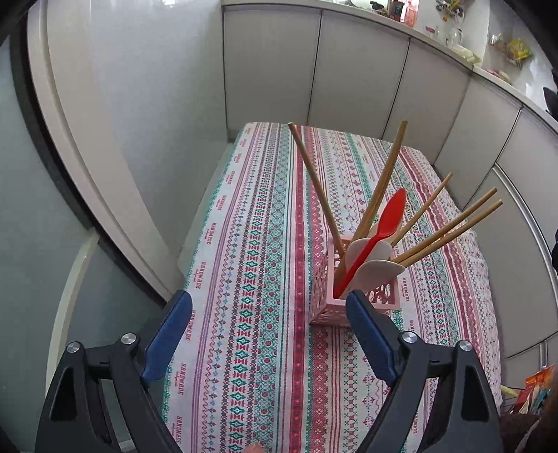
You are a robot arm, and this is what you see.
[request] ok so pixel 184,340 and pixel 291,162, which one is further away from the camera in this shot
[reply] Pixel 291,162.
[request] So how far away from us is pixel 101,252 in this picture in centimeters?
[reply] 18.9 cm.
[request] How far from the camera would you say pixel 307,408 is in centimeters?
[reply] 18.9 cm.
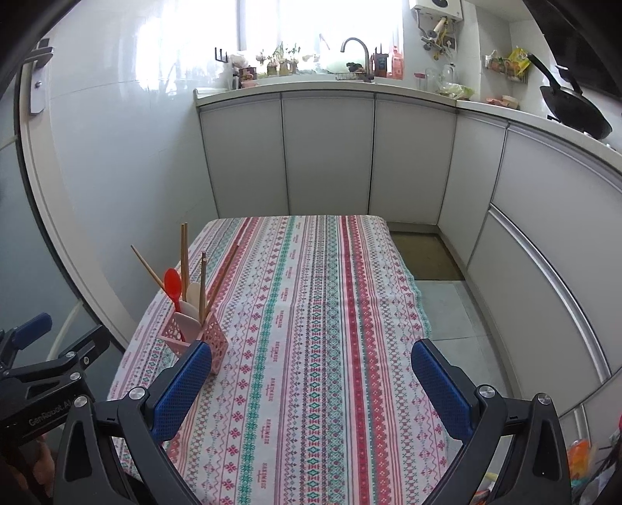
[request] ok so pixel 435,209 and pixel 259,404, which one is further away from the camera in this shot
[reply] Pixel 435,209.
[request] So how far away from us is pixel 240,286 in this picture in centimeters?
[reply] 53.3 cm.
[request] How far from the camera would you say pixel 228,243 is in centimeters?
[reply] 66.7 cm.
